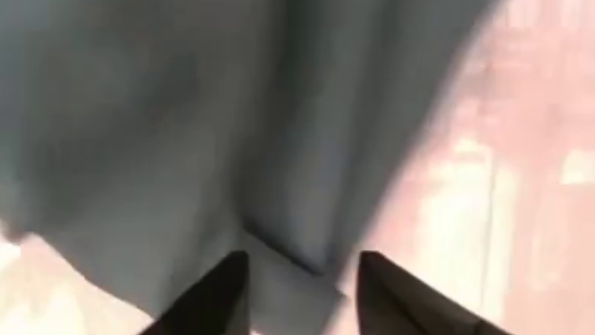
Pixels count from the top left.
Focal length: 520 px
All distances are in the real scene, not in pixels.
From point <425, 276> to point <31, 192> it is 13.2 centimeters.
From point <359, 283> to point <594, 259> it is 10.1 centimeters.
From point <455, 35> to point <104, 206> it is 11.6 centimeters.
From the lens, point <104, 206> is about 16.1 centimeters away.
